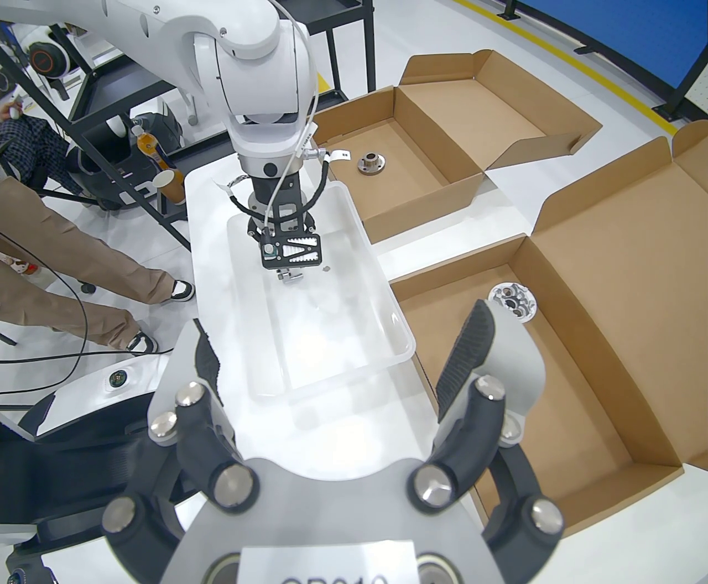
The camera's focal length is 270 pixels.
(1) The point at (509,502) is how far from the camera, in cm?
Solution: 6.8 cm.
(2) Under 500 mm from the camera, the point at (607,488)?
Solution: Yes.
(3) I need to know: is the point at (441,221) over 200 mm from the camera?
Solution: Yes.
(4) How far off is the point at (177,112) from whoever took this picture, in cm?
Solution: 160.6 cm.
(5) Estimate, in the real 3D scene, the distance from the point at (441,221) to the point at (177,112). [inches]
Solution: 77.3 in.
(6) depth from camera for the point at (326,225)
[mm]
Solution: 492 mm.
